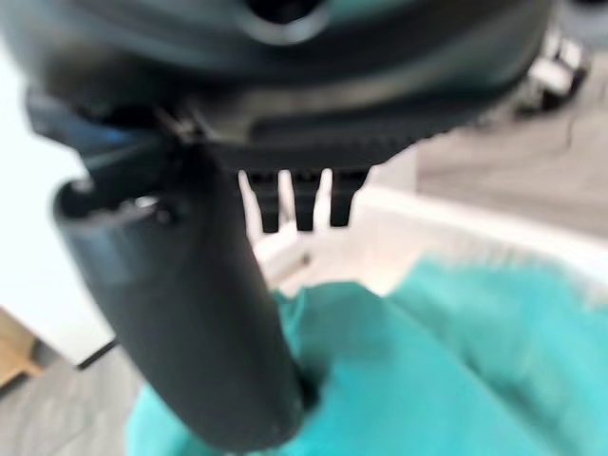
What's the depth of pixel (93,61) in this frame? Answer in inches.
1.6 inches

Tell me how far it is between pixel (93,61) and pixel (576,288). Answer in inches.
8.7 inches

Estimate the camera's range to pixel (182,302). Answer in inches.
2.5 inches

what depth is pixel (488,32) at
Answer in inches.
1.5 inches

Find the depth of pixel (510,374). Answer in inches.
5.0 inches

